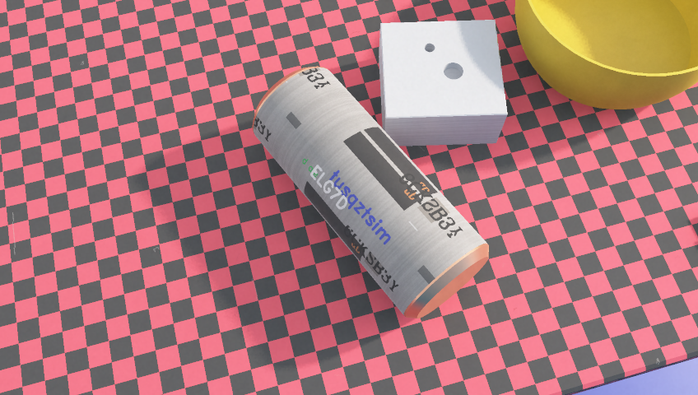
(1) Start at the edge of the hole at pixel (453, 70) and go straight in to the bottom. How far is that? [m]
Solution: 0.006 m
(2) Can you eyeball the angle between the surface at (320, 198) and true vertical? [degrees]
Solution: 23 degrees
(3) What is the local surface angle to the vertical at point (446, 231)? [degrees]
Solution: 72 degrees
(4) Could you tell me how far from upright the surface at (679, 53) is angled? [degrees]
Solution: 90 degrees
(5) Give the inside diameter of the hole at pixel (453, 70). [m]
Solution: 0.011 m
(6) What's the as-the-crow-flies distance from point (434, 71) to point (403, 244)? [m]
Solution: 0.108 m
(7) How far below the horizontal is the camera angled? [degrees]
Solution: 67 degrees
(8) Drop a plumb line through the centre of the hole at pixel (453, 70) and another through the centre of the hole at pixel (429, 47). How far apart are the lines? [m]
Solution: 0.019 m
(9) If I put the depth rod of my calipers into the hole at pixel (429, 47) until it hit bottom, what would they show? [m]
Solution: 0.007 m
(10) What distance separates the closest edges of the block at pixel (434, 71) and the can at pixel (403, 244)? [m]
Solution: 0.005 m
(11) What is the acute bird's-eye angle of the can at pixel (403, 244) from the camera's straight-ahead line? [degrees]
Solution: 36 degrees
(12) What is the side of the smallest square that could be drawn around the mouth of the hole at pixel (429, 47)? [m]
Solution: 0.006 m
